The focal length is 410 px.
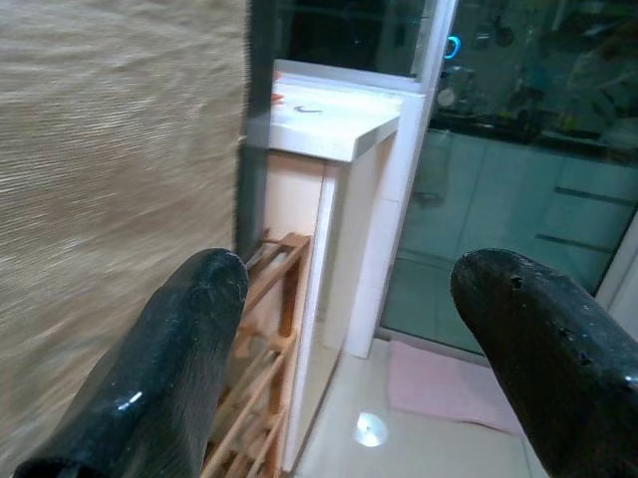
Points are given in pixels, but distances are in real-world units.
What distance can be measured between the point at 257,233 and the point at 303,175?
159 millimetres

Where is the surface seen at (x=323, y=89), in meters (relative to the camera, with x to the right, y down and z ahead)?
(0.016, -0.357, 1.001)

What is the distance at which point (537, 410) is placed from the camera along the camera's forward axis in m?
0.072

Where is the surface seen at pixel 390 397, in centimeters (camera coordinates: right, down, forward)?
(21.0, 47.8, 113.1)

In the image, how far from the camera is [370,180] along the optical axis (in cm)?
95.7

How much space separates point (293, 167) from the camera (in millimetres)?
614

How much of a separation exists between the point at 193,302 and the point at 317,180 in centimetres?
55.0

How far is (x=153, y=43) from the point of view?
0.768ft

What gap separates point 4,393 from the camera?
0.598 ft

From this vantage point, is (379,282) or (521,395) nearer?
(521,395)

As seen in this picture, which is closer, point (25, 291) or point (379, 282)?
point (25, 291)

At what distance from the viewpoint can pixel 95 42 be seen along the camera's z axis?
0.196 m

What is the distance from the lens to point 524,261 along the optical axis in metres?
0.080

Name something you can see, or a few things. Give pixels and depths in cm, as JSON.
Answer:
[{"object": "beige textured cloth", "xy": [109, 170], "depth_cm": 21.8}]

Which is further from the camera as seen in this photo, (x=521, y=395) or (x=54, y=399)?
(x=54, y=399)

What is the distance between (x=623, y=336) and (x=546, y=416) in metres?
0.020

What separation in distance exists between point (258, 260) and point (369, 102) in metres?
0.599

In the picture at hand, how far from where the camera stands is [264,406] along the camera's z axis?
2.398 feet
